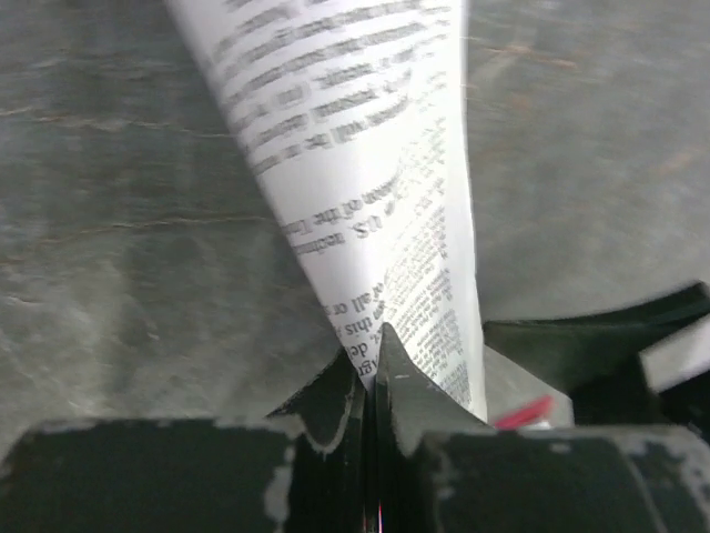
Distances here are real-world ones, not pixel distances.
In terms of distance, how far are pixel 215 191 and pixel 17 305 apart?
0.066 m

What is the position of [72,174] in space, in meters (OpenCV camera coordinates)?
(-0.079, -0.026, 0.137)

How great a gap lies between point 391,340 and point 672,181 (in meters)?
0.345

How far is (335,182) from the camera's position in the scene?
0.107m

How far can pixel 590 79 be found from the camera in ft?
0.832

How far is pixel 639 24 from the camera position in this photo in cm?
26.0

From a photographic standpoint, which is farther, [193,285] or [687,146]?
[687,146]

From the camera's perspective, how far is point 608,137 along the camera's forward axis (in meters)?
0.284

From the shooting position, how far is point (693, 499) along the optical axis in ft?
0.095

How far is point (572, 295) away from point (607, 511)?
33.4 cm

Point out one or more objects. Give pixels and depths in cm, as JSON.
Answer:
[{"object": "printed sheet", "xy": [366, 167], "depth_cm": 11.0}]

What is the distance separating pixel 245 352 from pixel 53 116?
0.340ft

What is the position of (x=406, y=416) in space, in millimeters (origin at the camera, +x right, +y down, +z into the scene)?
(8, 24, 76)

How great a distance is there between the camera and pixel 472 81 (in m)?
0.207

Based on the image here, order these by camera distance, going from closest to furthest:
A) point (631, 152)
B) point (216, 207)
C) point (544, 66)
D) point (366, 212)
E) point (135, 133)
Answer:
1. point (366, 212)
2. point (135, 133)
3. point (216, 207)
4. point (544, 66)
5. point (631, 152)

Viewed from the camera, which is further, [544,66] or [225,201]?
[544,66]

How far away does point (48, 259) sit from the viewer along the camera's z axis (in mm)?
142

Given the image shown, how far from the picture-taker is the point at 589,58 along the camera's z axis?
0.246 meters
